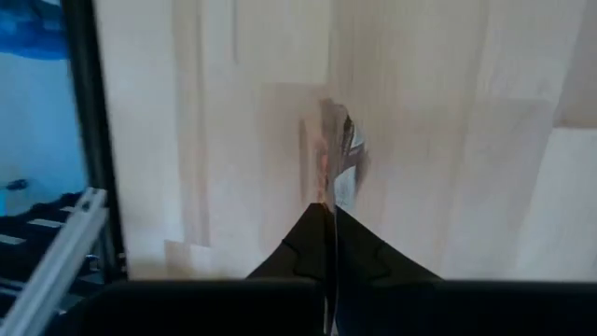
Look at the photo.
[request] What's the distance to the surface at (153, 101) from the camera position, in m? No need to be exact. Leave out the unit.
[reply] 0.25
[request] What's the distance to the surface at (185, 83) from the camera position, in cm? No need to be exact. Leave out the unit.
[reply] 24
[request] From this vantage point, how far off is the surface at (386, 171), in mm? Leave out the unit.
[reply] 215
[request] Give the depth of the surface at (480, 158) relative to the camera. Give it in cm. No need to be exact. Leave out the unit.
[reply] 20
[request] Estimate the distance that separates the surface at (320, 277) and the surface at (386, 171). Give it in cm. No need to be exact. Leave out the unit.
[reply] 17
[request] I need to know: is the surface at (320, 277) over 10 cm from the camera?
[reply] No.
